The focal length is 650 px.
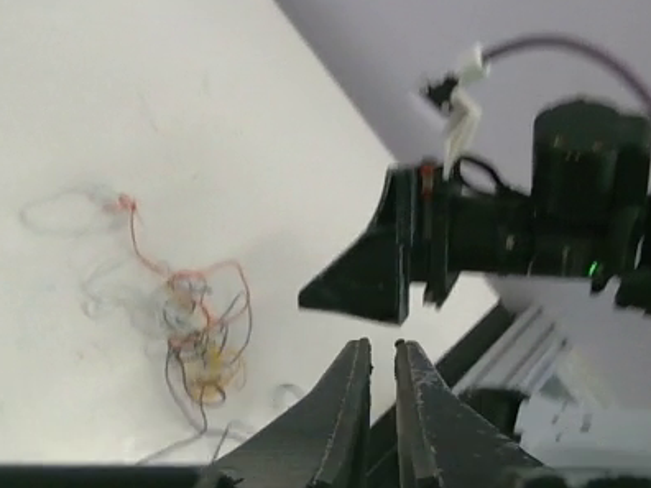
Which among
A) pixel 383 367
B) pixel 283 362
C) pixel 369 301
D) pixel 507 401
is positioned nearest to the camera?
pixel 369 301

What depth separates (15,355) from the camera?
1.898 feet

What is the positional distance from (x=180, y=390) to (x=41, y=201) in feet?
0.74

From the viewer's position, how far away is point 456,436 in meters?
0.09

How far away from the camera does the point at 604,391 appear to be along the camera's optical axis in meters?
0.91

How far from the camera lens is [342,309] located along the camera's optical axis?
1.419ft

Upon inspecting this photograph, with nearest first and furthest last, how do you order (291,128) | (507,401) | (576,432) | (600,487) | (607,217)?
1. (600,487)
2. (607,217)
3. (576,432)
4. (507,401)
5. (291,128)

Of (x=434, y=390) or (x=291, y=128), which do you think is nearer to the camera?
(x=434, y=390)

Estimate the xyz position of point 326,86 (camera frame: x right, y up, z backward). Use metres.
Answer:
(0.003, 0.220, -0.920)

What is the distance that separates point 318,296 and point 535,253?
0.481 ft

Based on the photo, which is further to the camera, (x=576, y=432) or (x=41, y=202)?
(x=41, y=202)

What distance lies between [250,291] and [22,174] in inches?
9.82

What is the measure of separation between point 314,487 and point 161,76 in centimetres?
78.2

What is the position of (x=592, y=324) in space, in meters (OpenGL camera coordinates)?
(0.382, -0.115, -0.886)

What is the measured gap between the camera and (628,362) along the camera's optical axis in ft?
2.86

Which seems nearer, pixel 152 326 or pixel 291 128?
pixel 152 326

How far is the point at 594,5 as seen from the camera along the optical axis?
0.71 meters

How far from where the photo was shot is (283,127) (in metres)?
0.85

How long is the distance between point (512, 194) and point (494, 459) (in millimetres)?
354

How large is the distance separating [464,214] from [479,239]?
0.062 feet

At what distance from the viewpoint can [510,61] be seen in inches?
31.86

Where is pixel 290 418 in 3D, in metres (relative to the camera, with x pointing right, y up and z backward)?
(-0.005, -0.026, -0.096)

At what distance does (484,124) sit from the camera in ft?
2.86
